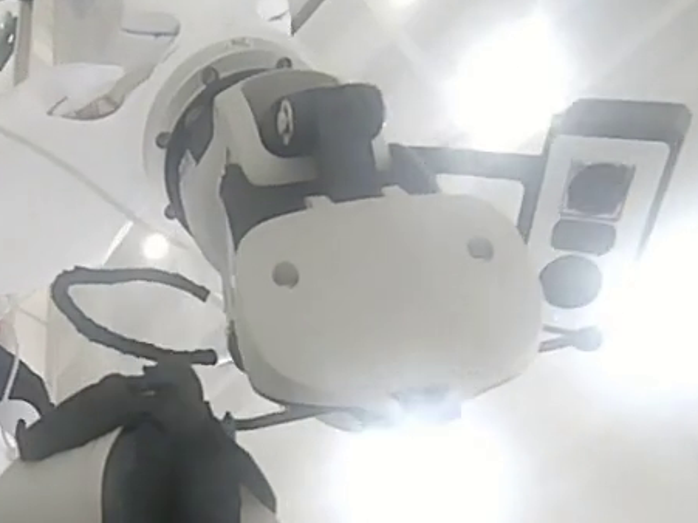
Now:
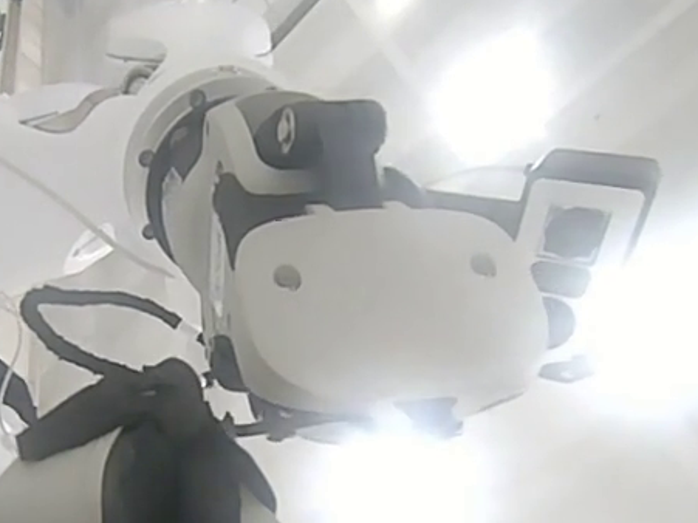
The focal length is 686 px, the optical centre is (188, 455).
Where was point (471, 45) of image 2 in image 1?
[486, 34]
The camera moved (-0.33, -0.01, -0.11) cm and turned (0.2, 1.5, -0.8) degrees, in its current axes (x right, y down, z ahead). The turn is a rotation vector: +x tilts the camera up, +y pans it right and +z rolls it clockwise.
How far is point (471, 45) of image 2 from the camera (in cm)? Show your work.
Same point in image 1: (486, 34)
Lens distortion: small
With the camera's turn undone = (486, 34) rotated by (-0.2, -1.5, 0.8) degrees = (470, 46)
Parallax in x = 470 − 471 = -1 px, too small to triangulate
Depth ≈ 577.5 cm
